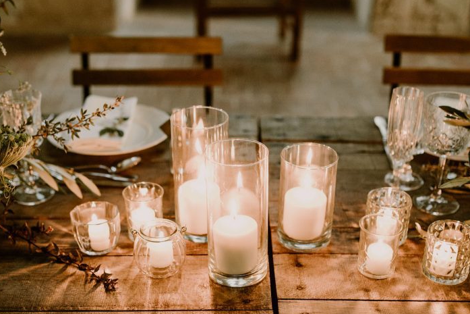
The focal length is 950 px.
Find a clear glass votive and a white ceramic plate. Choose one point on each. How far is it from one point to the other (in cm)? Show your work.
Clear glass votive: at (237, 211), depth ≈ 130.1 cm
White ceramic plate: at (137, 138), depth ≈ 170.2 cm
Difference across the image ≈ 23.0 cm
Depth difference = 170.2 − 130.1 = 40.1 cm
Total distance = √(difference across the image² + depth difference²) = √(23.0² + 40.1²) = 46.2 cm
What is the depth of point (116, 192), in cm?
154.9
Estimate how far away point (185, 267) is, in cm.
135.8
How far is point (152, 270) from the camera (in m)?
1.332
